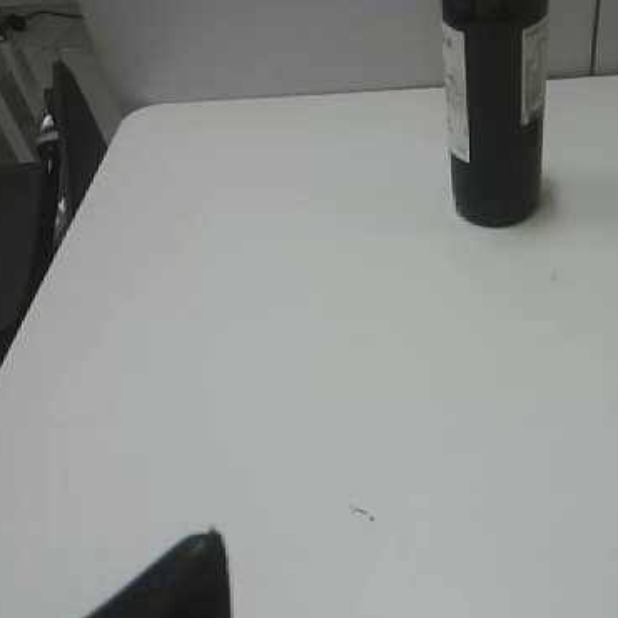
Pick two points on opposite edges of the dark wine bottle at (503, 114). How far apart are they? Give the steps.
True size ≈ 5.7 cm
Edges: (446, 114), (543, 114)
Apparent size = 543 - 446 = 97 px
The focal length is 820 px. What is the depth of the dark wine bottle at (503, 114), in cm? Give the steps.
Depth = focal length × true size / apparent size = 820 × 5.7 / 97 = 48.2 cm
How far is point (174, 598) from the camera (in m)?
0.097
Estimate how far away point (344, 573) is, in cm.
37.5
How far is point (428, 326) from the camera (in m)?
0.477
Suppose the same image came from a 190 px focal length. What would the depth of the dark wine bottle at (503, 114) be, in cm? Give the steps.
Depth = focal length × true size / apparent size = 190 × 5.7 / 97 = 11.2 cm
